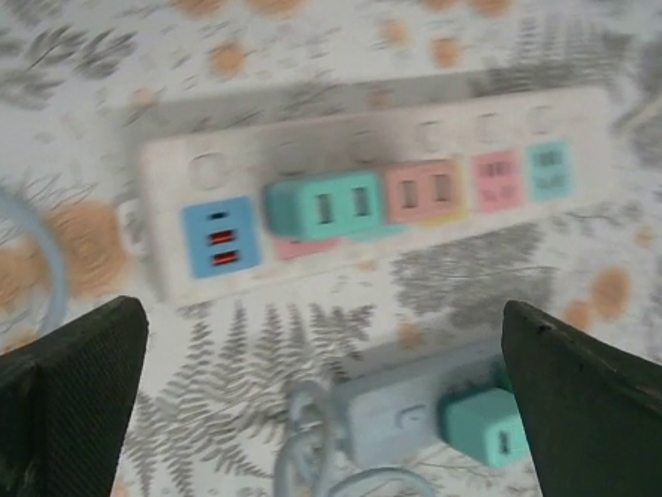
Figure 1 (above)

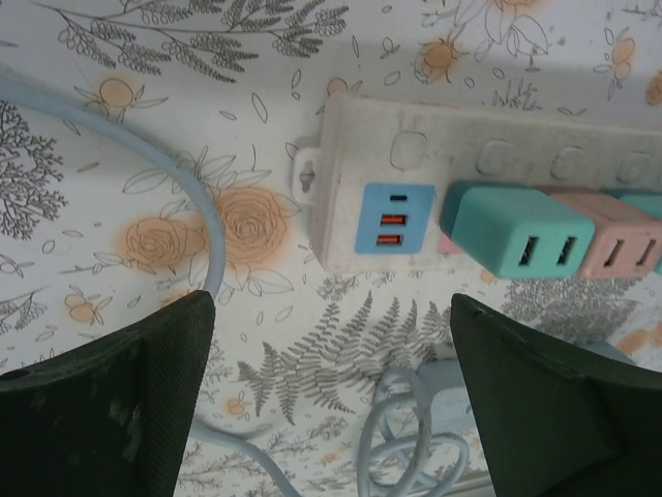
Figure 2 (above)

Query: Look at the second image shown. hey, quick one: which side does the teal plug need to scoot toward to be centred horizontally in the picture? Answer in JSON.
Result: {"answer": "left"}
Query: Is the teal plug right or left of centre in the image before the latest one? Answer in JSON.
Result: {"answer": "right"}
